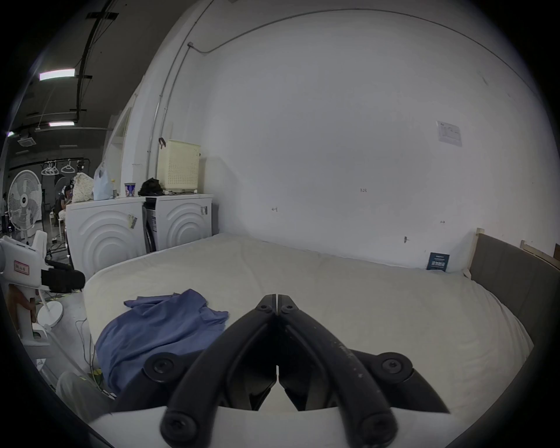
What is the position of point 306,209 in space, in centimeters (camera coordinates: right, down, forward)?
(19.0, -10.5, 117.6)

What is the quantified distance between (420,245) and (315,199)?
32.02 inches

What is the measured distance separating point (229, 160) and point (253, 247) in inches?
34.83

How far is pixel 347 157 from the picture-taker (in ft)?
3.276

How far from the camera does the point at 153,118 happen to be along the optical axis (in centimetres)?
131.1

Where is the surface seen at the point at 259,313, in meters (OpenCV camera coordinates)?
(-0.012, 0.049, 0.083)

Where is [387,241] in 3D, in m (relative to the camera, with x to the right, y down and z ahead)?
(0.707, 0.111, 0.948)

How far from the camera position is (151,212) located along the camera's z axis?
0.941 metres

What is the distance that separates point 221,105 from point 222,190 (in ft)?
3.190

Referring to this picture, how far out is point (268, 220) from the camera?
1327 mm

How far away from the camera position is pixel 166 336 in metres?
0.307

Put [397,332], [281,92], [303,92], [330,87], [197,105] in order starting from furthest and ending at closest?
1. [197,105]
2. [281,92]
3. [303,92]
4. [330,87]
5. [397,332]

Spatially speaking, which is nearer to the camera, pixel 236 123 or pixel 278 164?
pixel 278 164

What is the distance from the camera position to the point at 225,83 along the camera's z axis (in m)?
1.358

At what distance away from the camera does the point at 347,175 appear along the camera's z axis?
3.329 feet

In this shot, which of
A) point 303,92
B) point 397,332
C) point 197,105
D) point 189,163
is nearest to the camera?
point 397,332

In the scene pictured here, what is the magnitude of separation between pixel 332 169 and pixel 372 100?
0.630 m

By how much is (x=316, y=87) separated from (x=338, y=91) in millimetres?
189

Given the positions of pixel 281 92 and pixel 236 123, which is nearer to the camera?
pixel 281 92

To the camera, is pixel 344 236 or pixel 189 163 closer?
pixel 344 236

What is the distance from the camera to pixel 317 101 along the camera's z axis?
3.304 ft

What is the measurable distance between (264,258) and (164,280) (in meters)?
0.538

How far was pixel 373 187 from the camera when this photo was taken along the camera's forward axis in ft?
3.118
